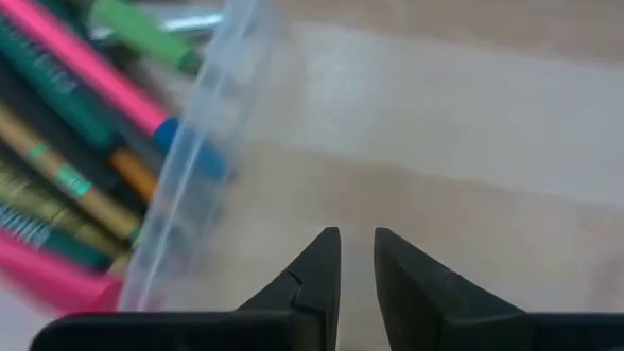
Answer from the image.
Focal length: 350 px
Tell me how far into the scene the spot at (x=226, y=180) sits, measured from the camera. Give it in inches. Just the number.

5.1

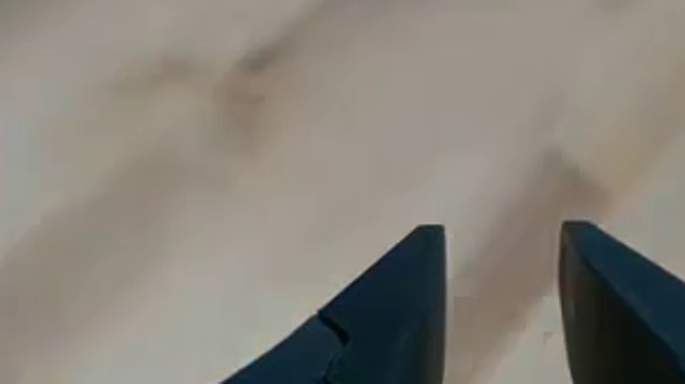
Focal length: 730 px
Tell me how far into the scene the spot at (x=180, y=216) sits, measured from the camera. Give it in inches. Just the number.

9.5

